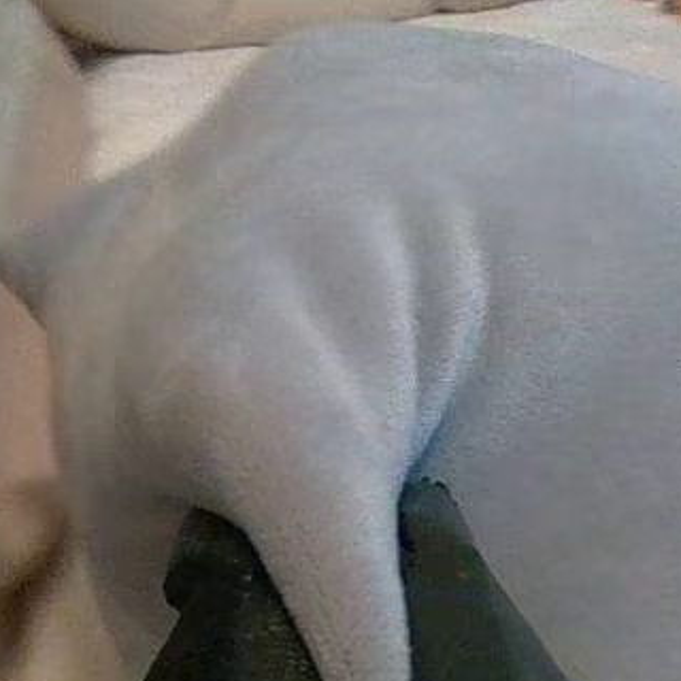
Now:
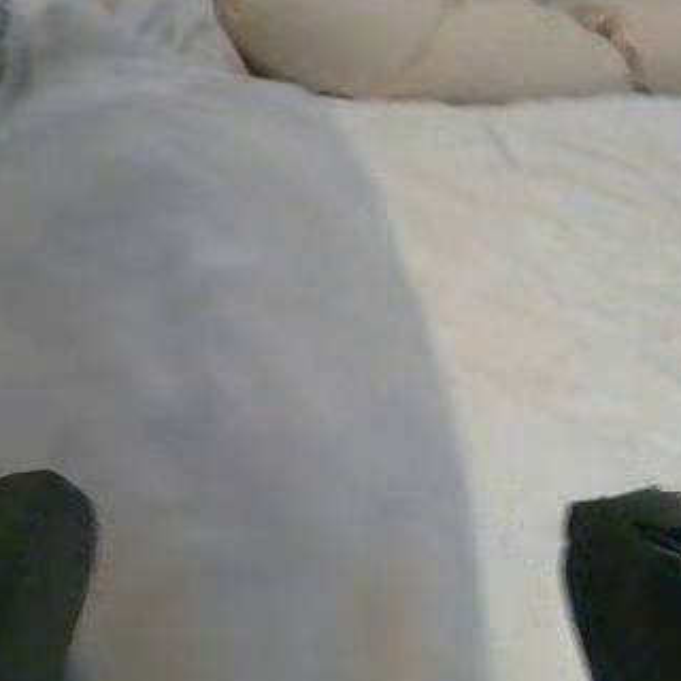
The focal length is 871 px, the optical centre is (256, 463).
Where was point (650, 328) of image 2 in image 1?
hidden
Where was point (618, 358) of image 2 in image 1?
hidden
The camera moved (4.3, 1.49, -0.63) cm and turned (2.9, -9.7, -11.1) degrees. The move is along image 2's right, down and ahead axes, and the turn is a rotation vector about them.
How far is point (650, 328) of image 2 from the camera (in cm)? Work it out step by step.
In image 1: hidden, so can't triangulate
Estimated depth ≈ 55.8 cm
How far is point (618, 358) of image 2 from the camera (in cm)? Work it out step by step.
In image 1: hidden, so can't triangulate
Estimated depth ≈ 52.4 cm
